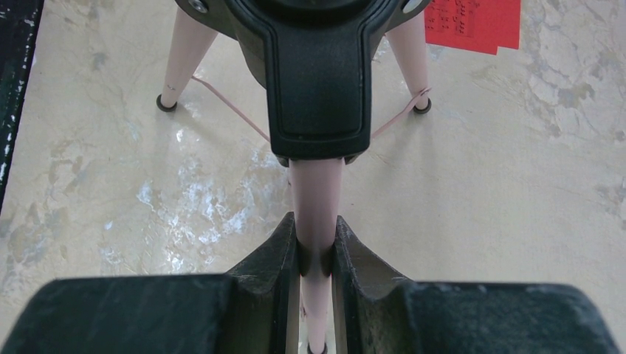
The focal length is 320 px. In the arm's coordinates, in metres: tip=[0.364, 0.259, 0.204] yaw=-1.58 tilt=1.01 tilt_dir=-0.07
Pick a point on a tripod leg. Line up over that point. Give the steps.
Tripod leg: at (316, 175)
Going straight down, the gripper lands at: (300, 241)
Gap right in the image ~ -0.005 m (measured parallel to the ground, though from here the point appears right of the landing spot)
Gap up in the image ~ 0.015 m
Image right, in the arm's axes = (cos(yaw), sin(yaw)) = (cos(-1.58), sin(-1.58)) = (-0.009, -1.000)
Image up, in the arm's axes = (-sin(yaw), cos(yaw)) = (1.000, -0.009)
Move = gap right * image right + gap up * image up = -0.005 * (-0.009, -1.000) + 0.015 * (1.000, -0.009) = (0.015, 0.005) m
Target = tip + move = (0.364, 0.259) + (0.015, 0.005) = (0.379, 0.264) m
Length of the move = sqrt(0.015**2 + 0.005**2) = 0.016 m
Lined up already (within 0.02 m)? 0.016 < 0.02, so yes
